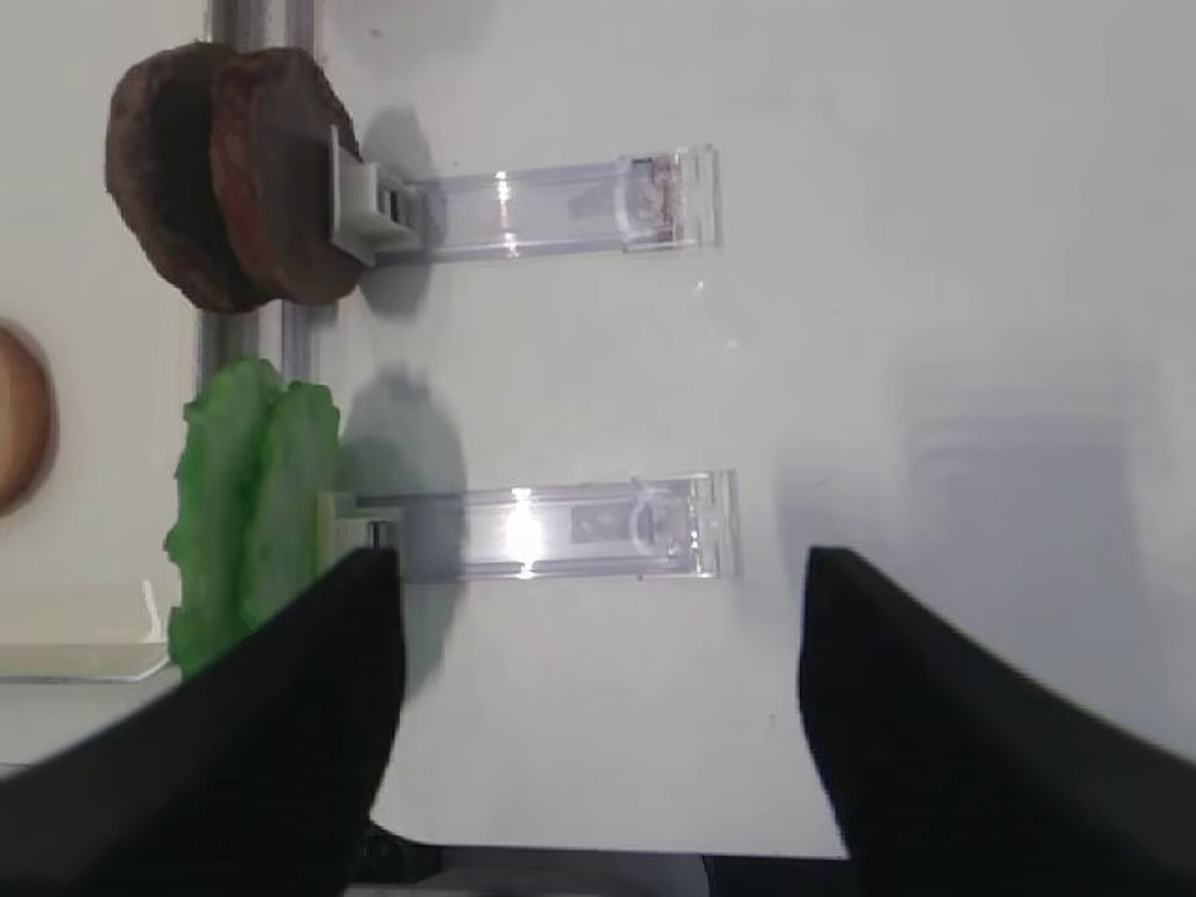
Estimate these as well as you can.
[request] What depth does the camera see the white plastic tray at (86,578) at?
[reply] Its depth is about 377 millimetres.
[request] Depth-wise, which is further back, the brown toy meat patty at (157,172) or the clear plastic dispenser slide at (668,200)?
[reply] That would be the clear plastic dispenser slide.
